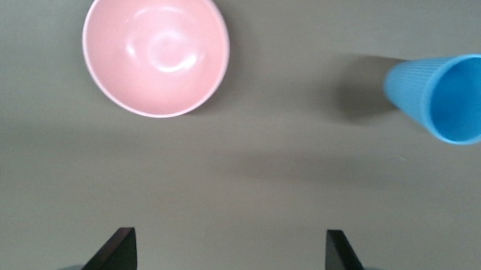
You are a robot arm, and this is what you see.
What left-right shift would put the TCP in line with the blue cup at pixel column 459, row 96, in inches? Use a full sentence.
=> In the left-right direction, the blue cup at pixel column 459, row 96 is displaced from the claw by 9.0 inches right.
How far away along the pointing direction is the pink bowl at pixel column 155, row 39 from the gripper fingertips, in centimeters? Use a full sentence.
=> The fingertips would draw level with the pink bowl at pixel column 155, row 39 after a forward move of 20.2 centimeters.
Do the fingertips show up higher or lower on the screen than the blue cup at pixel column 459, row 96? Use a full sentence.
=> The fingertips are lower in the picture.
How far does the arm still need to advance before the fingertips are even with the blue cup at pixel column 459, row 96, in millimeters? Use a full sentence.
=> Along where the gripper points, the separation between its tips and the blue cup at pixel column 459, row 96 is 185 millimeters.
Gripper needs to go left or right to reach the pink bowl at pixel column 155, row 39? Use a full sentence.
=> To bring the tool in line with the pink bowl at pixel column 155, row 39, nudge it left.
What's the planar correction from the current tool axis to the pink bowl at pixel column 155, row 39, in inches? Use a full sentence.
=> Aligning the claw with the pink bowl at pixel column 155, row 39 in the tool frame takes 3.7 inches left and 4.8 inches up.
